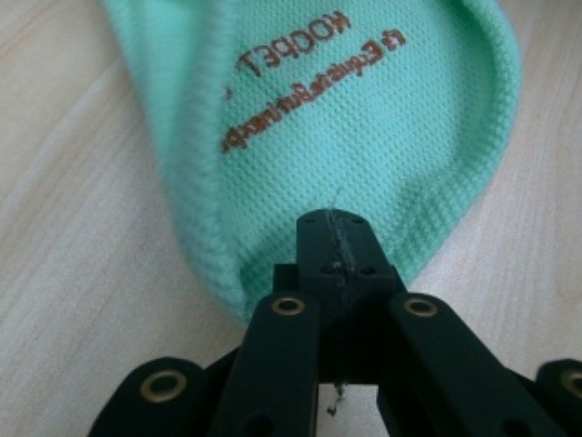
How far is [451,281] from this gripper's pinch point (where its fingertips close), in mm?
39

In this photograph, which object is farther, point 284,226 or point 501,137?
point 501,137

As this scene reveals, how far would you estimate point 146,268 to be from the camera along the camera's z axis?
0.353ft

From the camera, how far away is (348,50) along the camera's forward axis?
11.9 centimetres

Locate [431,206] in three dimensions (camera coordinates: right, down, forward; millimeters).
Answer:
(37, -3, 104)

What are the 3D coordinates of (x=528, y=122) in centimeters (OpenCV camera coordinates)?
(8.5, -3.4, 14.0)

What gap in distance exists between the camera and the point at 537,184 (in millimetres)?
133

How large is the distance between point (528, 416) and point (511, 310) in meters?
0.08

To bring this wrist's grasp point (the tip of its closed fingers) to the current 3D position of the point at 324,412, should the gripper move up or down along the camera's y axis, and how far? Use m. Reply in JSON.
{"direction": "down", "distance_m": 0.036}

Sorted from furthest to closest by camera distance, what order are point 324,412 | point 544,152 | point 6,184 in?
point 544,152
point 6,184
point 324,412

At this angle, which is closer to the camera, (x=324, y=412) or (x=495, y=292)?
(x=324, y=412)

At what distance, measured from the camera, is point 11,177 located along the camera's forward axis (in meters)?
0.11

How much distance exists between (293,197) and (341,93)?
0.04 meters

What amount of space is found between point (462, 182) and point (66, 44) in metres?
0.13

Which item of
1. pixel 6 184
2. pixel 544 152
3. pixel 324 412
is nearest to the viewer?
pixel 324 412

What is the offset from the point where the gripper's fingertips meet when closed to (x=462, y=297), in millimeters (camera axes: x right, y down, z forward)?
(41, 16, 4)

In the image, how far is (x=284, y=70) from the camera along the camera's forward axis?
0.11 m

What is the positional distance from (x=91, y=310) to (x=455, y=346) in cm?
8.8

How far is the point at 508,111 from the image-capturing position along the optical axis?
12.0 centimetres

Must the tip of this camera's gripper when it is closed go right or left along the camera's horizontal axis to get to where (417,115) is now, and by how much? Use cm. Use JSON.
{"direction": "right", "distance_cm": 2.7}

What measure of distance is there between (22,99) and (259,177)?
0.08m

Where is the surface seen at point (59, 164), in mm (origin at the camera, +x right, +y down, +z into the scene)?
(-66, -15, 113)

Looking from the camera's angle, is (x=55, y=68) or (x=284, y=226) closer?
(x=284, y=226)

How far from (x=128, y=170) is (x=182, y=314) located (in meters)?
0.04

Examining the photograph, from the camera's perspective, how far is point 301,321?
2.61 inches

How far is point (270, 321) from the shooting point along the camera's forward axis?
0.218 ft

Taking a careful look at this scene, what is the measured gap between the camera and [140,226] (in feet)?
0.36
